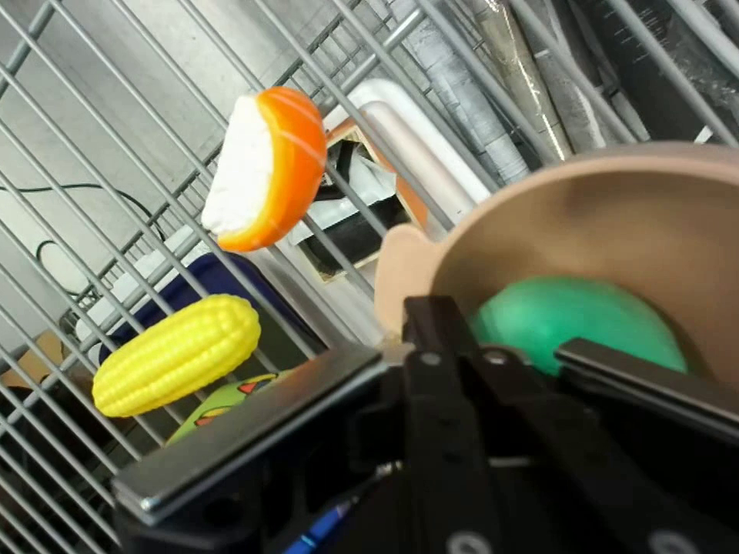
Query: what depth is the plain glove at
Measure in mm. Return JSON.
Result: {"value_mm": null}
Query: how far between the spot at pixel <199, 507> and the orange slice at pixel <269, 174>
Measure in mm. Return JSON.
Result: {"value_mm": 115}
